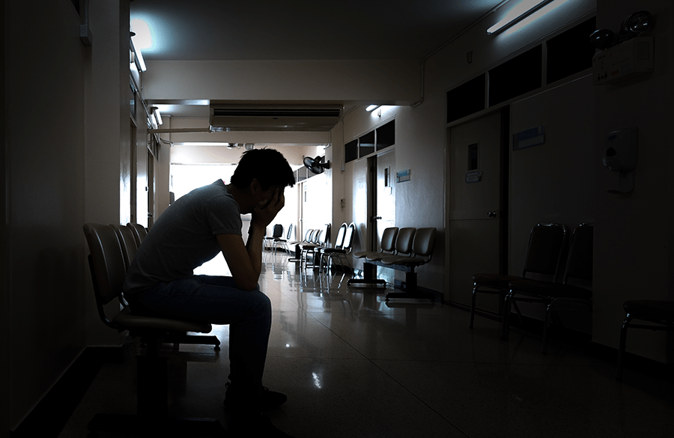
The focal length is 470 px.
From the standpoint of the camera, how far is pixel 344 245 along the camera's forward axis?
7703 mm

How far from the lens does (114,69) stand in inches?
108

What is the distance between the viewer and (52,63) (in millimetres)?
2020

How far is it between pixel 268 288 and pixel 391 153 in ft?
8.69

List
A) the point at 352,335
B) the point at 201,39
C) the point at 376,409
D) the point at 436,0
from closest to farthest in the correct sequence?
the point at 376,409 → the point at 352,335 → the point at 436,0 → the point at 201,39

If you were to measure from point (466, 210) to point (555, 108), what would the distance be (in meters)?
1.49

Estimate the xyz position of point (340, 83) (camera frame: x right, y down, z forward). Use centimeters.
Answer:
(4, -170, 586)

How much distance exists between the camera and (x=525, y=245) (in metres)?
3.92

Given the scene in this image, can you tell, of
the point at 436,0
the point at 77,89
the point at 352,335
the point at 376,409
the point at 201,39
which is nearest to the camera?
the point at 376,409

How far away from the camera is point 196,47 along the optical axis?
5.33 metres

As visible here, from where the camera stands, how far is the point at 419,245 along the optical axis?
17.7 ft

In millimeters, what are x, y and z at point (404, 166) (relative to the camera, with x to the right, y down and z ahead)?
(913, -706, 6281)

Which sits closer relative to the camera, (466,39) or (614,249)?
(614,249)

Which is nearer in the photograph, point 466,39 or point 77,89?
point 77,89

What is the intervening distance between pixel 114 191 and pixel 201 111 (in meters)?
6.36

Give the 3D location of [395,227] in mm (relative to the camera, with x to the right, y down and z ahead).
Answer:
(801, 112, 6352)

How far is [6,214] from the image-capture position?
1.48 m

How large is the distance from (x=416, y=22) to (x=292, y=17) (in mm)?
1246

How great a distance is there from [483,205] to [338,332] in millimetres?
2018

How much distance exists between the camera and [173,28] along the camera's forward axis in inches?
189

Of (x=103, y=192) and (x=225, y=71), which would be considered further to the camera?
(x=225, y=71)

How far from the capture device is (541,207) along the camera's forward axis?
3.75 metres

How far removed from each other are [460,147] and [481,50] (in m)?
0.99
